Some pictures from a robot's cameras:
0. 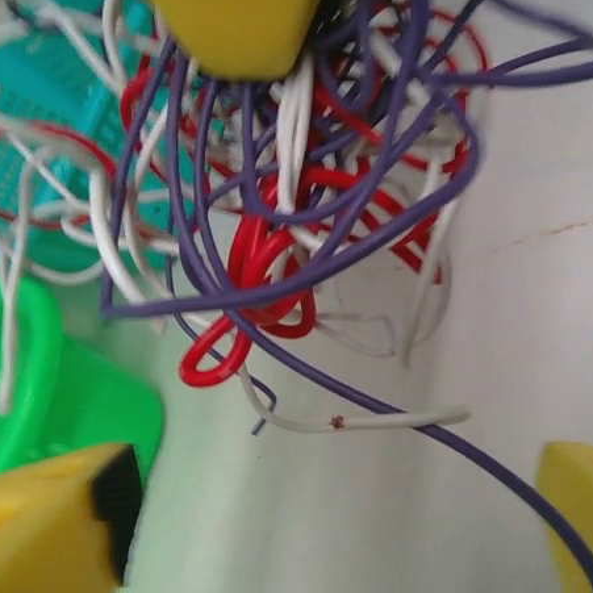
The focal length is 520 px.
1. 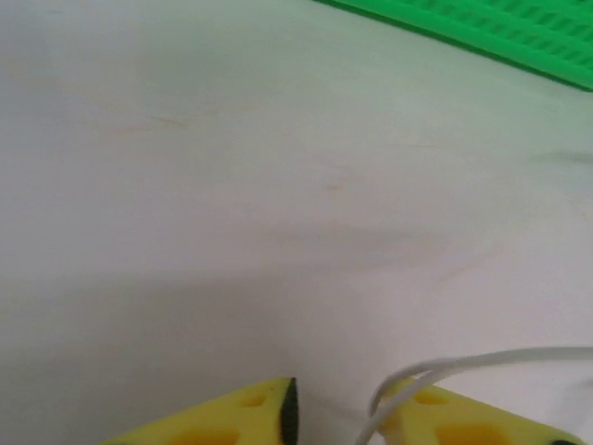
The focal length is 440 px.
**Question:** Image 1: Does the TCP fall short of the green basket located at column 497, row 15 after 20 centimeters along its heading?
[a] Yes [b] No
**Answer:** b

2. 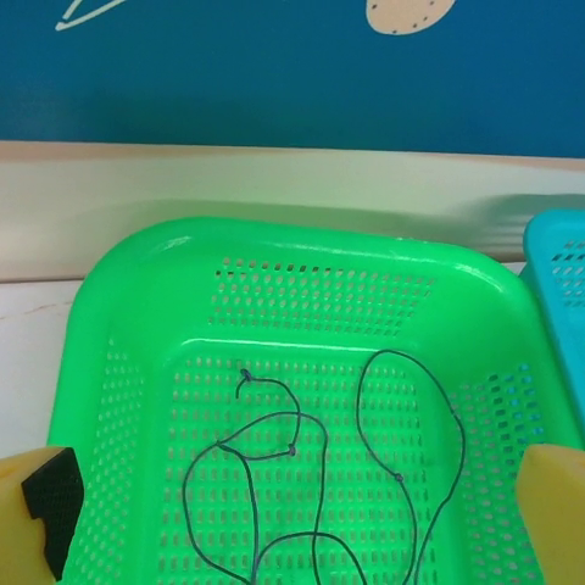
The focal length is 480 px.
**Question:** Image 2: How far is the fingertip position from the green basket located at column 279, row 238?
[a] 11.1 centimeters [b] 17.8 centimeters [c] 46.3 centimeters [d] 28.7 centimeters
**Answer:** b

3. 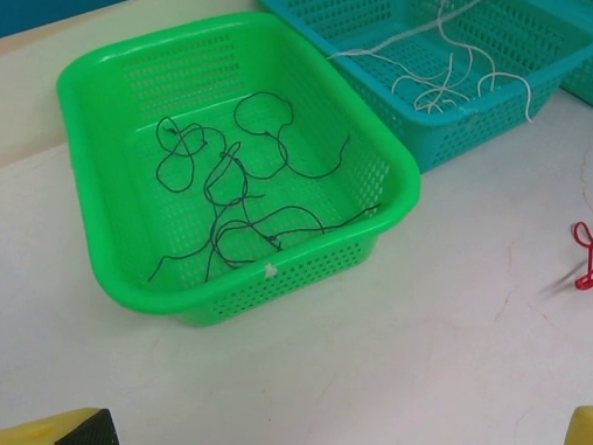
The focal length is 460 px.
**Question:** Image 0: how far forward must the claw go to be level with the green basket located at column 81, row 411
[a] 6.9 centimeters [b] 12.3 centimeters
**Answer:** b

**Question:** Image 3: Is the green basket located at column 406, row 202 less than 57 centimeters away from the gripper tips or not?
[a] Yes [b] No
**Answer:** a

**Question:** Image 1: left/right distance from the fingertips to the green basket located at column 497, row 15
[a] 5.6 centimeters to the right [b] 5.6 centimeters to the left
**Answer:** a

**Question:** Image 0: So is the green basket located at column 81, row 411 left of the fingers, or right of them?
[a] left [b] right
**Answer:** a

